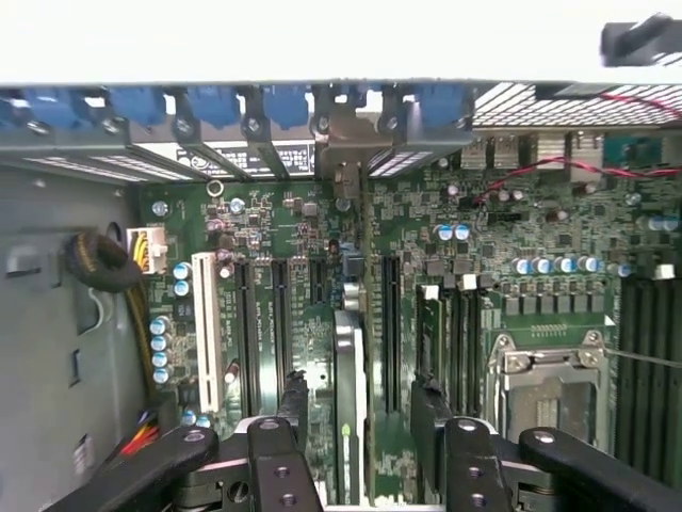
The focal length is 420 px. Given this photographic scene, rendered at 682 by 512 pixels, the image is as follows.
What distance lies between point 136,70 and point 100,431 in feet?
0.579

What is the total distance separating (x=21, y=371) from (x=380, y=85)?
154 mm

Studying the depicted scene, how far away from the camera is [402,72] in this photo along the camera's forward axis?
0.271 ft

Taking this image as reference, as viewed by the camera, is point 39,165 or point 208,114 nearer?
point 208,114

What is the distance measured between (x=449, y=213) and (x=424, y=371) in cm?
9.2

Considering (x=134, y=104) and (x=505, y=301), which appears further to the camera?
(x=505, y=301)

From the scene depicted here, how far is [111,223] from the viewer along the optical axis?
8.34 inches

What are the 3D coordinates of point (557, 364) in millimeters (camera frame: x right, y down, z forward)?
(129, 61, 246)

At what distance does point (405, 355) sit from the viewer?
0.796ft

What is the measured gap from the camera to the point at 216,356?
0.230 m

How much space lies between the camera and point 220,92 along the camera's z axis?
0.354 feet

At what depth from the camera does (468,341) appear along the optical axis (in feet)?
0.798

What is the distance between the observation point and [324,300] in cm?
23.5

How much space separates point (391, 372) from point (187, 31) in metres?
0.204

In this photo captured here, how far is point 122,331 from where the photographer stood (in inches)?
8.56

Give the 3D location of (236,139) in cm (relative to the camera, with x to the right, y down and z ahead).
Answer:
(-3.1, -3.6, 12.5)

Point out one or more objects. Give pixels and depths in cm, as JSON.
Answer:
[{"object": "processor socket", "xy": [549, 389], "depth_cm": 24.9}, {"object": "gpu", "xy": [351, 341], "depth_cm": 17.3}, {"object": "green motherboard", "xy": [533, 213], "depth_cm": 24.1}]

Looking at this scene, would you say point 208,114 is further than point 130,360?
No
